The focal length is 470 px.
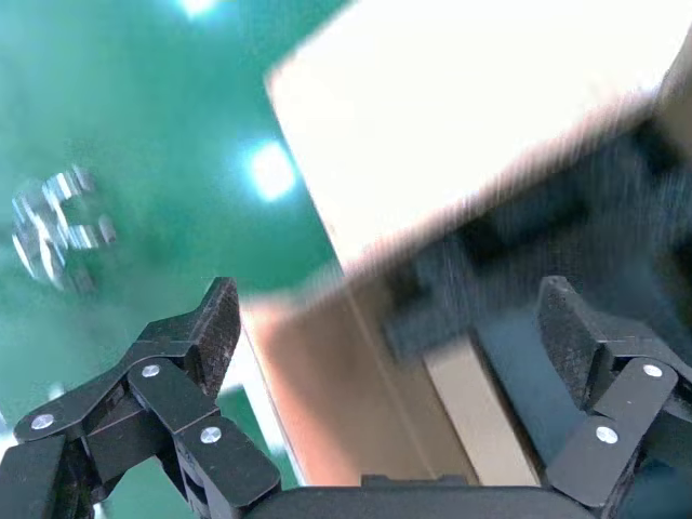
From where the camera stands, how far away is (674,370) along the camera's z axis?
0.103m

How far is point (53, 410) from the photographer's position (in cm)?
9.7

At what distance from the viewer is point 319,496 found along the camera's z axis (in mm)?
72

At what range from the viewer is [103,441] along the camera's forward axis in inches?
3.80

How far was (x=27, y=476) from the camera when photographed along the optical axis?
3.15 inches

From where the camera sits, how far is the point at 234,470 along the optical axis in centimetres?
7.9

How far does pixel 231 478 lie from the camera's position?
0.255 ft
